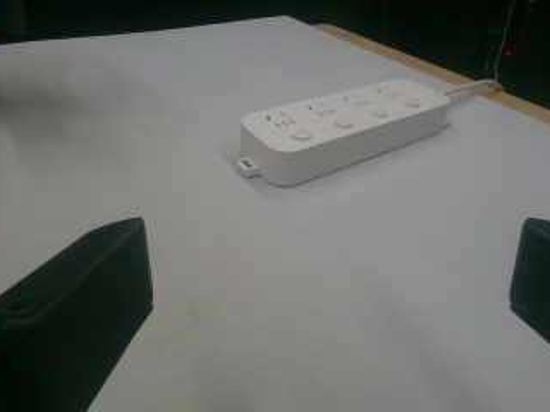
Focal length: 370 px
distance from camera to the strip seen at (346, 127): 293 mm.
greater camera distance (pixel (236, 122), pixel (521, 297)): Pixel (236, 122).
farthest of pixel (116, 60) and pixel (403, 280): Pixel (116, 60).
